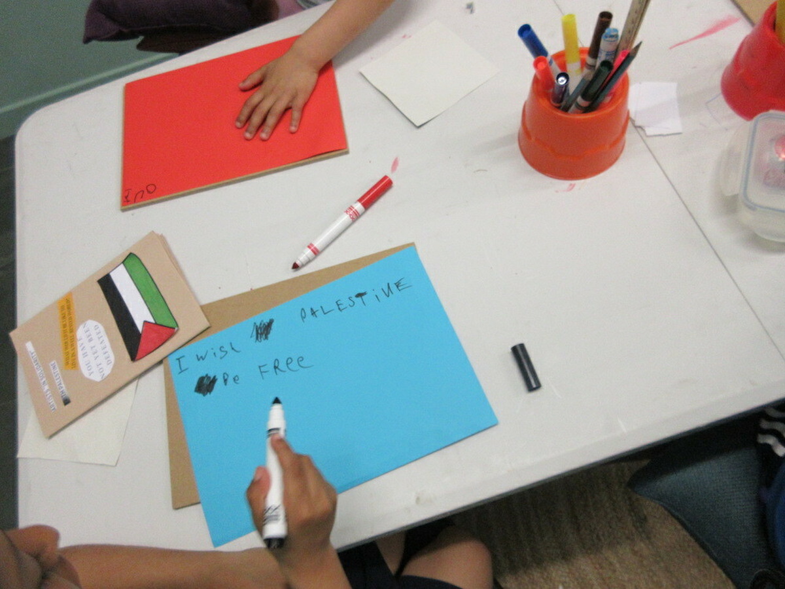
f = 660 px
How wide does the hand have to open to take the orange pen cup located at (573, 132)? approximately 11.6 cm
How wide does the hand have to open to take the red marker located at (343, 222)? approximately 1.5 cm
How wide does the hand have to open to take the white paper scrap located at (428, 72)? approximately 10.6 cm
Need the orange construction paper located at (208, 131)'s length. approximately 27.6 cm
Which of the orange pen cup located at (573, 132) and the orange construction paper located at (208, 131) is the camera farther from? the orange construction paper
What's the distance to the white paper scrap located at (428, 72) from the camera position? approximately 81.0 cm
